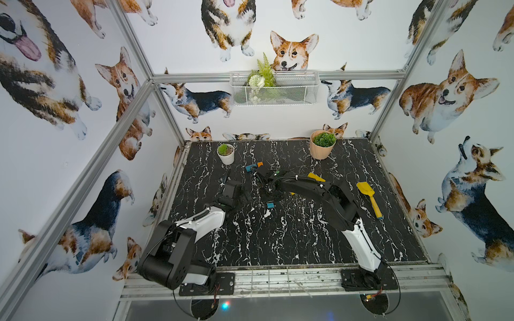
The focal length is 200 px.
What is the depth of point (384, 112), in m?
1.106
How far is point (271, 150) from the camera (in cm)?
119.8
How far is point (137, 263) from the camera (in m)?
0.839
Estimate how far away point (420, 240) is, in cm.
90.3
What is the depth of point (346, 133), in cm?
126.2
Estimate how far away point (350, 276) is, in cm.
76.2
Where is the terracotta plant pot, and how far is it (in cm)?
(322, 142), 107.6 cm
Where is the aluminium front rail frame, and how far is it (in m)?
(415, 281), 0.767 m
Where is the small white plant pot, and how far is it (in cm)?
(225, 152), 106.7 cm
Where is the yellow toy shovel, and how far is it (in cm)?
(364, 187), 100.5 cm
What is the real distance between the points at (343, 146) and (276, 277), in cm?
81.0
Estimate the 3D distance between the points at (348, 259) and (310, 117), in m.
0.739
